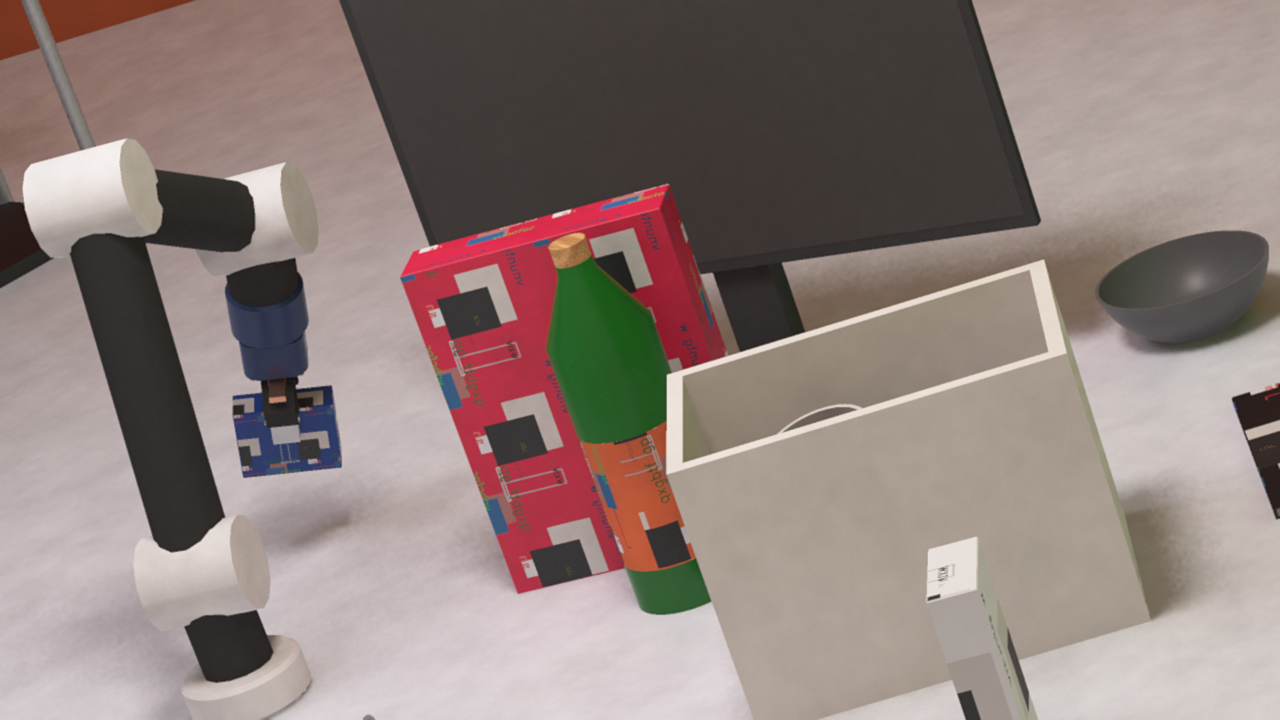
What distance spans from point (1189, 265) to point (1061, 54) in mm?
778

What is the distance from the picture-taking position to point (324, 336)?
4.352m

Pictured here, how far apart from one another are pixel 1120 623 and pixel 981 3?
163.8 cm

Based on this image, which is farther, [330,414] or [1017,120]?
[1017,120]

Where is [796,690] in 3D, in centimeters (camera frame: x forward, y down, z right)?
(315.7, 24.3, 11.5)

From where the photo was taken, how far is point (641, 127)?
3.700 meters

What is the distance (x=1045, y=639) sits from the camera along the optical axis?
3.140 meters

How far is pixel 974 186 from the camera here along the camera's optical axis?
3.590 meters

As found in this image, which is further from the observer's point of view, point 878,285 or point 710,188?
point 878,285

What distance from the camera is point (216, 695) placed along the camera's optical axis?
349.0cm

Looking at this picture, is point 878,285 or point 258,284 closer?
point 258,284

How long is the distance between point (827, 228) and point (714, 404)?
1.407 ft

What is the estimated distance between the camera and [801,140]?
143.27 inches

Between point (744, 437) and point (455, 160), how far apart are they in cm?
61.0

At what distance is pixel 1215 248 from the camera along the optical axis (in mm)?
3664

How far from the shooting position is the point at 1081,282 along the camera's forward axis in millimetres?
3804

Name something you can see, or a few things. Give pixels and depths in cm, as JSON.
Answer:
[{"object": "bowl", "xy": [1186, 285], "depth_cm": 367.0}, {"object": "bottle", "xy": [622, 424], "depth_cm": 336.8}]

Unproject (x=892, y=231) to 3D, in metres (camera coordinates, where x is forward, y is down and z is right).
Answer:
(3.643, -0.109, 0.214)
